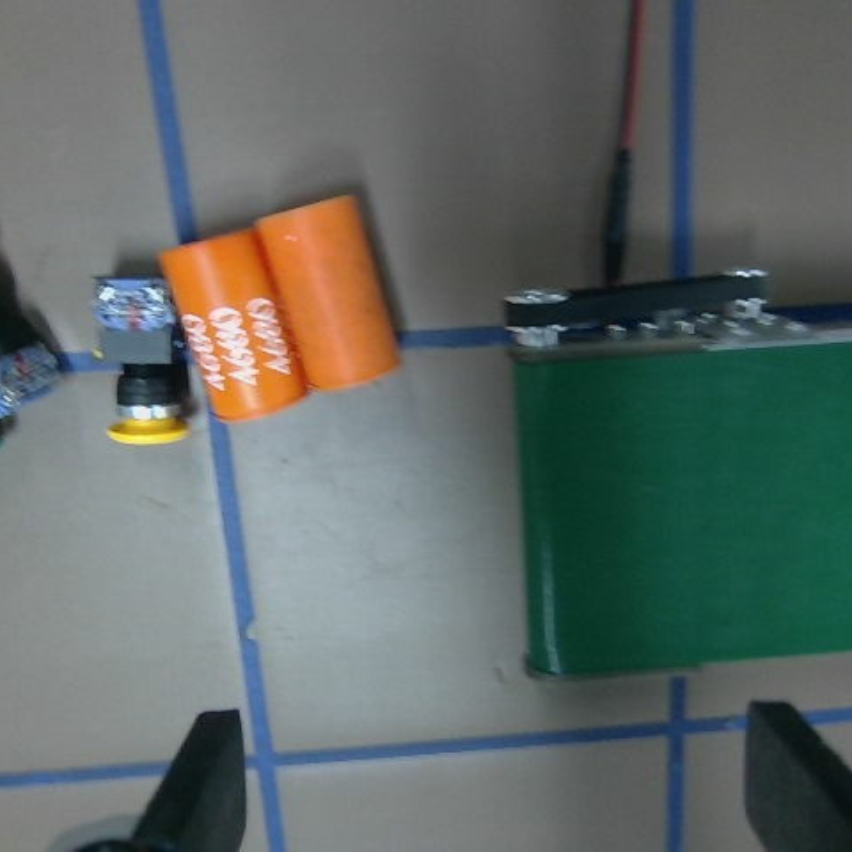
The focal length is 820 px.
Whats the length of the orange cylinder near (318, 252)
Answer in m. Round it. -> 0.08 m
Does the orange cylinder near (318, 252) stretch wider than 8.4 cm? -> No
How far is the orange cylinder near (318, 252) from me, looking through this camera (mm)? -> 359 mm
